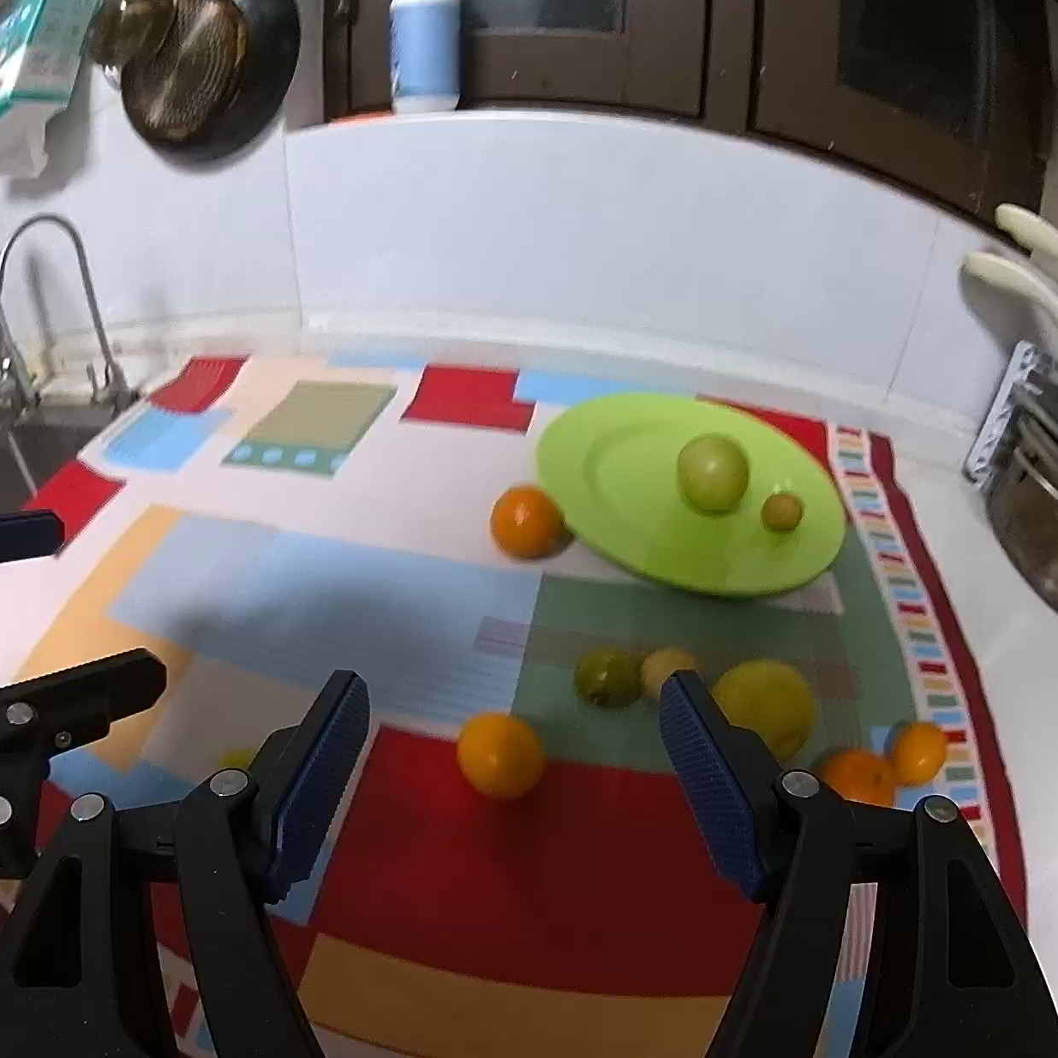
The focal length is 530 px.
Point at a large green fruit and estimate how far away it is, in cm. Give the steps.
Position in the image: (713, 472)
Edge pixels: (713, 433), (713, 515)
Size in pixels = 515 - 433 = 82 px
True size ≈ 5.2 cm
Depth = focal length × true size / size in pixels = 530 × 5.2 / 82 = 33.6 cm
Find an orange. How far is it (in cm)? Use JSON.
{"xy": [500, 755], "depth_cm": 18.8}
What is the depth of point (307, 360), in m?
0.49
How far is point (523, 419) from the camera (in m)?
0.42
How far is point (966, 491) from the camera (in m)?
0.39
